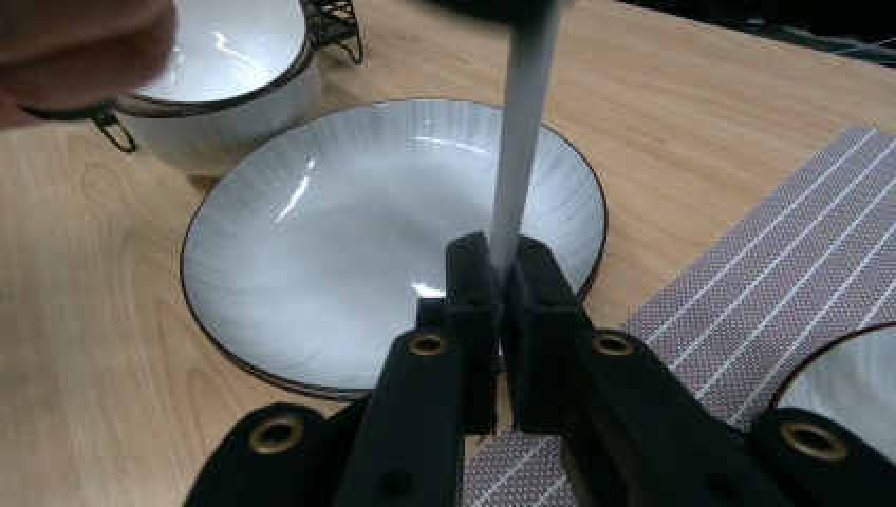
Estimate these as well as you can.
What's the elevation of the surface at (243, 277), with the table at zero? ~18 millimetres.
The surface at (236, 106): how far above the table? ~62 millimetres.
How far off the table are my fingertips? ~79 millimetres.
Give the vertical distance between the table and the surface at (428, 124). ~30 millimetres.
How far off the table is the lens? ~165 millimetres.
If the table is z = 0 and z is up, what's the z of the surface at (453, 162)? ~17 millimetres.
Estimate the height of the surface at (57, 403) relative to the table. ~0 millimetres.
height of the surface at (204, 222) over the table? ~37 millimetres.
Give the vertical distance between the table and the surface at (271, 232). ~15 millimetres.
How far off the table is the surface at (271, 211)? ~19 millimetres.
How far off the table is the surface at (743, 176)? ~0 millimetres.
